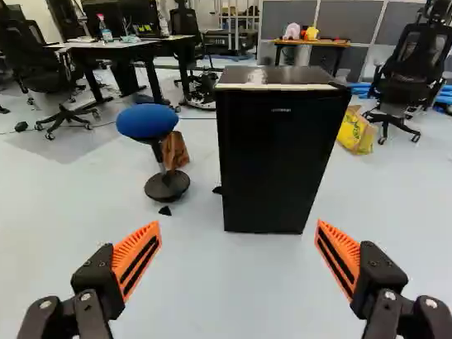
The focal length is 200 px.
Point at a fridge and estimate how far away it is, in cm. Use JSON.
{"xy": [277, 159], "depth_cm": 80.4}
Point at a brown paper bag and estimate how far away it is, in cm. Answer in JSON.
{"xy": [175, 150], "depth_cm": 151.2}
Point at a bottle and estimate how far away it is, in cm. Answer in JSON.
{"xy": [105, 33], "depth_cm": 170.0}
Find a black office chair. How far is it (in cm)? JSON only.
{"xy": [42, 72], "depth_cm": 179.7}
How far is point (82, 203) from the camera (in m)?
1.32
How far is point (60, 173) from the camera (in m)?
1.58
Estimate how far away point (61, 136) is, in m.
2.06
